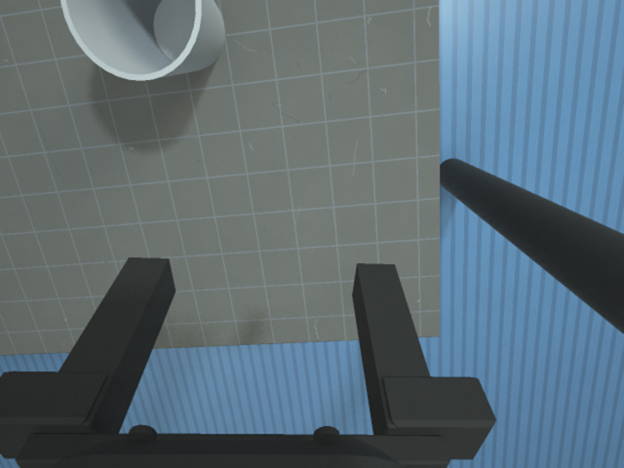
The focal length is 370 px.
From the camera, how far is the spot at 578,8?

94.4 centimeters

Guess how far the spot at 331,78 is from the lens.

26.8 centimeters

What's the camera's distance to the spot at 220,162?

29.4 centimeters

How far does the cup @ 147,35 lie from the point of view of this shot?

25.7 centimeters

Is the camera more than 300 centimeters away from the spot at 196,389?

no

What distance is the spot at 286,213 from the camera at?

30.3 centimeters

